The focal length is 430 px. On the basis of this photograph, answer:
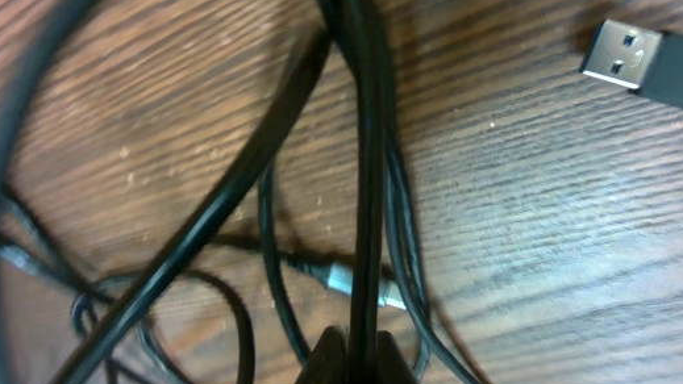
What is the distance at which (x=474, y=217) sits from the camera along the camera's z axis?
0.415ft

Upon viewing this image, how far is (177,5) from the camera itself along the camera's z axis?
126 mm

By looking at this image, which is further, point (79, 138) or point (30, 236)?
point (30, 236)

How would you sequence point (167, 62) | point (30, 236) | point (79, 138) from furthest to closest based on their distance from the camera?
point (30, 236), point (79, 138), point (167, 62)

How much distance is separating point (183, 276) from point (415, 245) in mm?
100

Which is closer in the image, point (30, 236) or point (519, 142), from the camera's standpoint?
point (519, 142)

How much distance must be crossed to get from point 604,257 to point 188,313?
16.4 cm

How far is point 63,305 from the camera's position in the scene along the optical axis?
0.219 m

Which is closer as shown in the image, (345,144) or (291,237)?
(345,144)

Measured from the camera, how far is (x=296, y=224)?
149mm

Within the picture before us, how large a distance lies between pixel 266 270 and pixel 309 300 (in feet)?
0.067

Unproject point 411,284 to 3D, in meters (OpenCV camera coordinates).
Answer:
(0.023, 0.031, 0.142)

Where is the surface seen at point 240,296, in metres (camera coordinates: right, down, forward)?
(-0.041, 0.042, 0.175)

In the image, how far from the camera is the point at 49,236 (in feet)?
0.642

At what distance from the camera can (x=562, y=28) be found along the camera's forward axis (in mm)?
97

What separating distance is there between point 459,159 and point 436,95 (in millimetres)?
20

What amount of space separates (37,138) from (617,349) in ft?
0.722

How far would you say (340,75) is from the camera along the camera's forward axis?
0.392ft

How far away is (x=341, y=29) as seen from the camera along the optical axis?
4.42 inches

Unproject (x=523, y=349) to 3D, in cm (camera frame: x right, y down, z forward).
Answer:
(6.3, 5.5, 14.3)

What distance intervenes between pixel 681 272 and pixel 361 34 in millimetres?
111

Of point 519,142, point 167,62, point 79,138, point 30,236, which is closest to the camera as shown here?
point 519,142

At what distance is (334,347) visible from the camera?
7.9 cm
